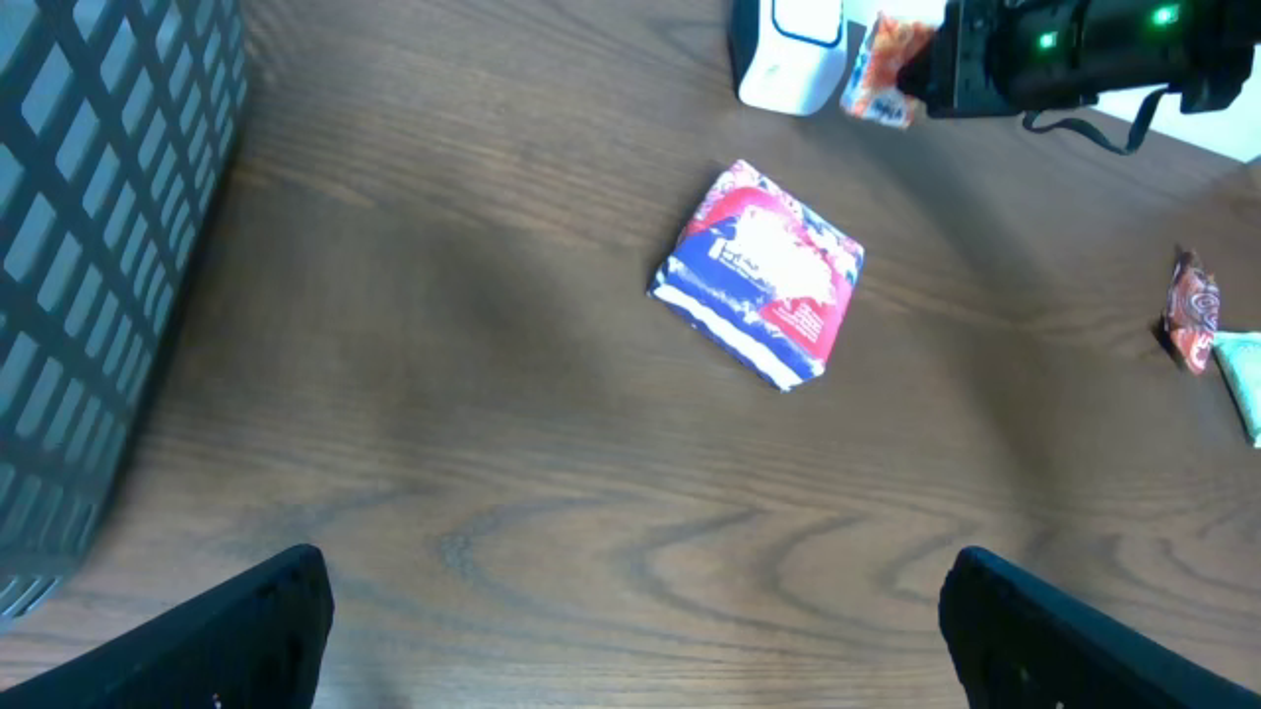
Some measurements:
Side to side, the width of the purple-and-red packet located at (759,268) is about 13.5cm.
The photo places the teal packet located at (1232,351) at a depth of 72.5cm.
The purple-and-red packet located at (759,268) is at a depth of 46.4cm.
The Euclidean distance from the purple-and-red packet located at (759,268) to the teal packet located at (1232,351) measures 65.1cm.
